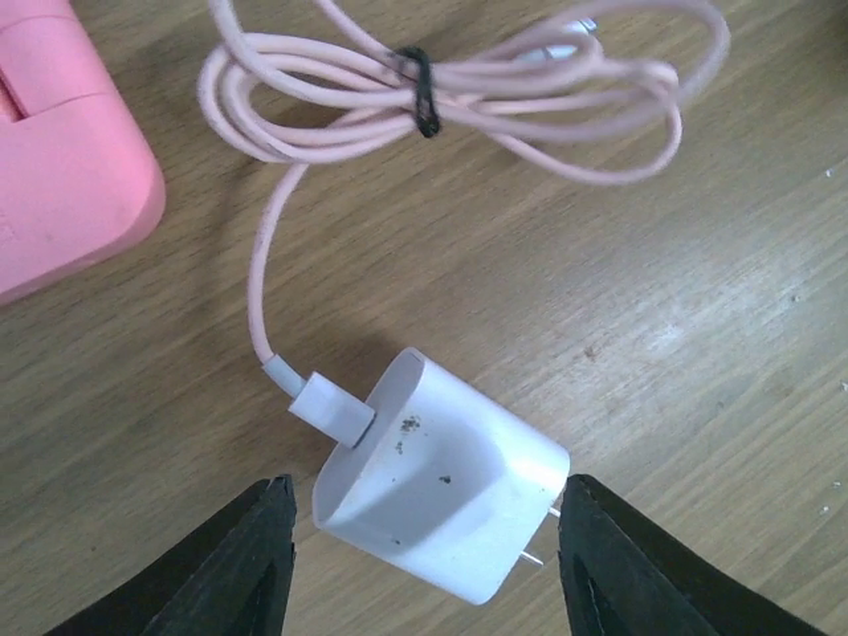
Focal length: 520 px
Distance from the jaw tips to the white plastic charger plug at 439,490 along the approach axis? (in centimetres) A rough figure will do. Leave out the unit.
1
